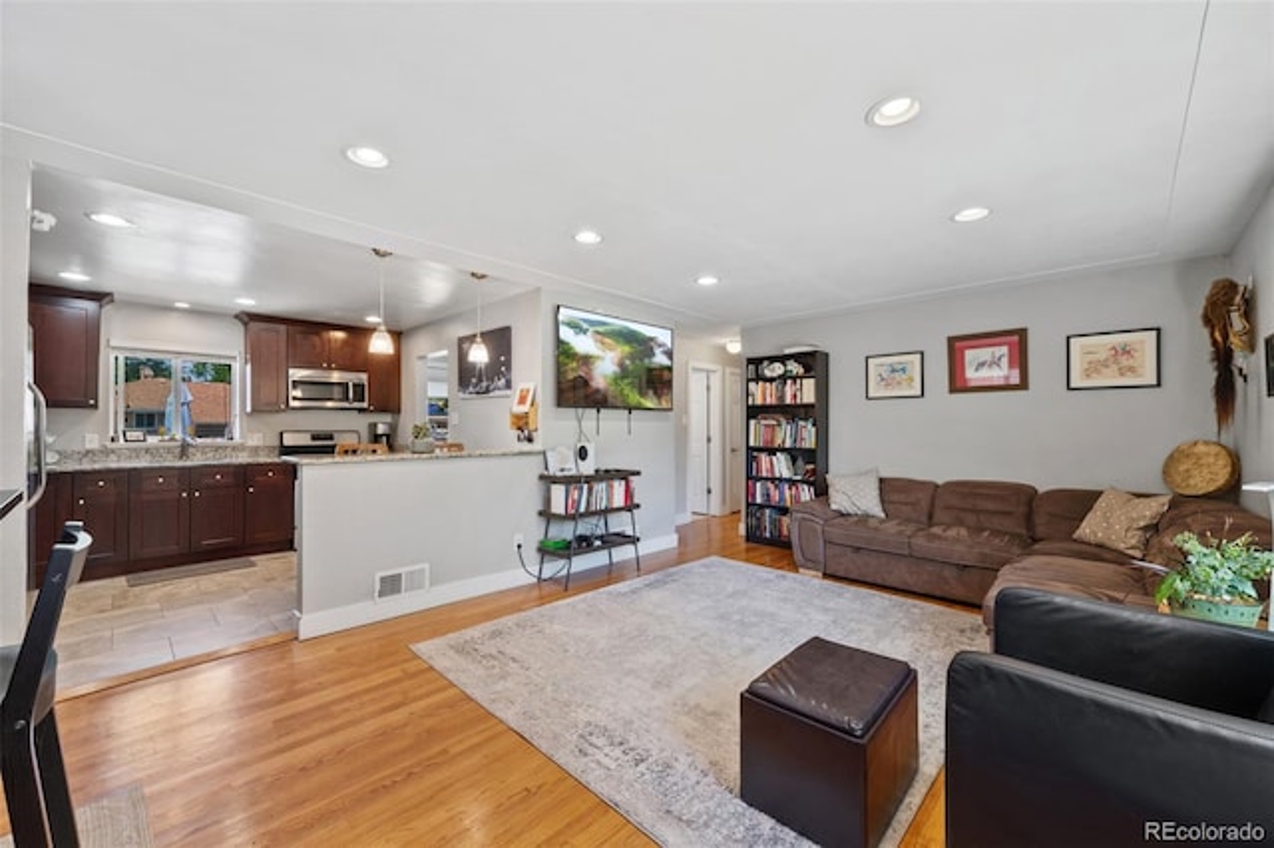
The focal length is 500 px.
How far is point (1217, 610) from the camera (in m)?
1.671
